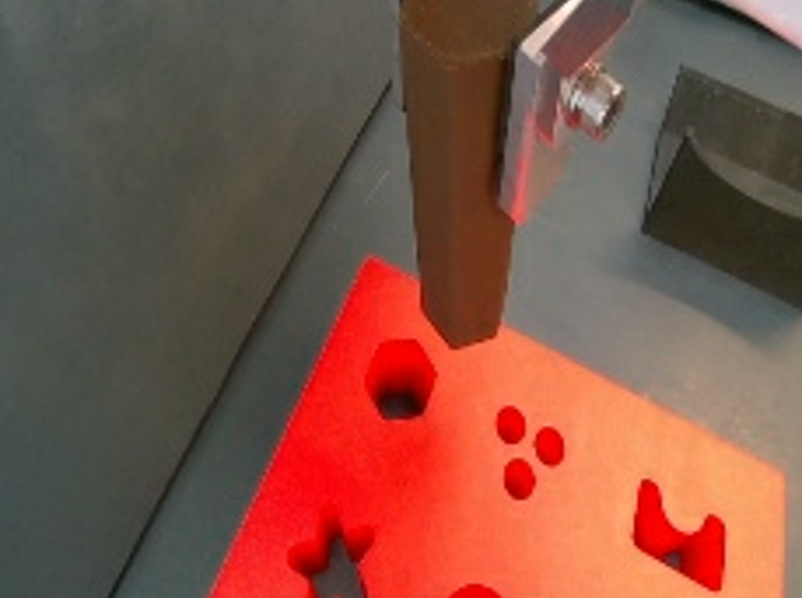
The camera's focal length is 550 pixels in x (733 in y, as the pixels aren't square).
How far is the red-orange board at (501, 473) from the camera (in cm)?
26.5
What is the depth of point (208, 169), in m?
0.32
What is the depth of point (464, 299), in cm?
16.9
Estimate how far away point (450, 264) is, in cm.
15.6
